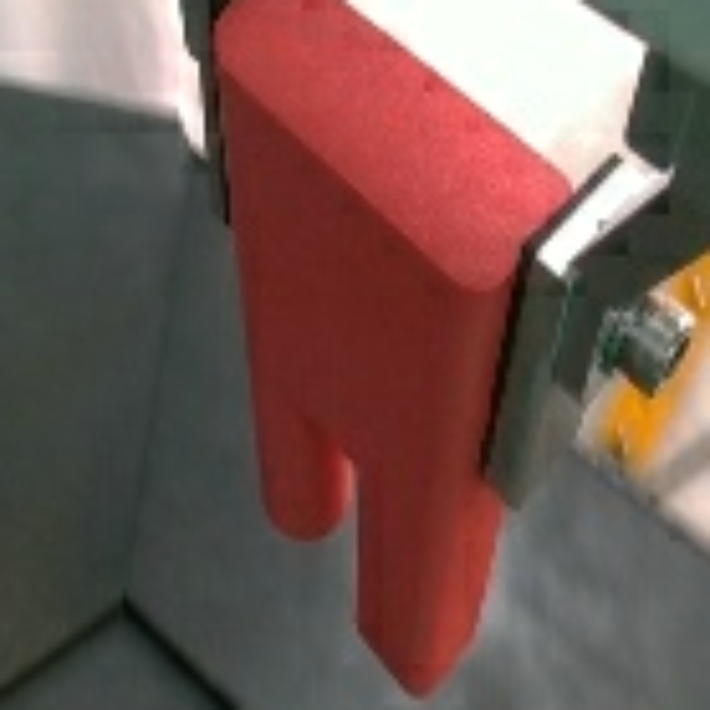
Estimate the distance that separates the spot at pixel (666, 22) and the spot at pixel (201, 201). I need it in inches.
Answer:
Roughly 18.4 inches in a straight line.
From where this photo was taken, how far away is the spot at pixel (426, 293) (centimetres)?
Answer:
10.9 centimetres from the camera.
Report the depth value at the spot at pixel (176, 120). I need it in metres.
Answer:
The camera is 0.522 metres from the spot at pixel (176, 120).
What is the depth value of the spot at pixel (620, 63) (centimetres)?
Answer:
That's 52.0 centimetres.
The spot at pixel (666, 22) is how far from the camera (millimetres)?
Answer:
Around 69 millimetres.
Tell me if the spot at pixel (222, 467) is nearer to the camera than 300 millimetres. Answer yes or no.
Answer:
No.
